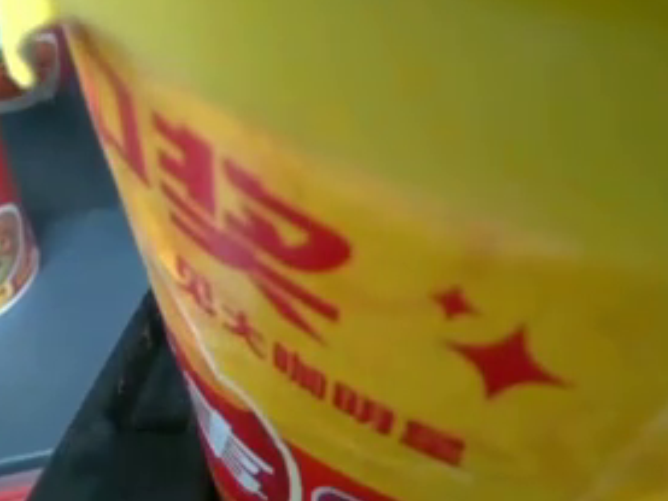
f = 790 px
[request] Quick one: depth of the spot at 66,485? Tell me briefly.
[reply] Estimated at 76 mm.
[request] Which one is farther, camera-wise: the spot at 68,189 or the spot at 3,285? Tell me briefly.
[reply] The spot at 68,189 sits farther back.
[request] Give the depth of the spot at 20,299 relative to the camera. Tell me briefly.
[reply] About 359 mm from the camera.
[request] Estimate how far from the lens the spot at 83,355 is. Tell me briefly.
[reply] Looks like 342 mm.
[request] How distant is the spot at 3,285 from the spot at 66,485? Tell me briefly.
[reply] Approximately 291 mm.
[request] the depth at the spot at 10,473? Tell me briefly.
[reply] 314 mm from the camera.
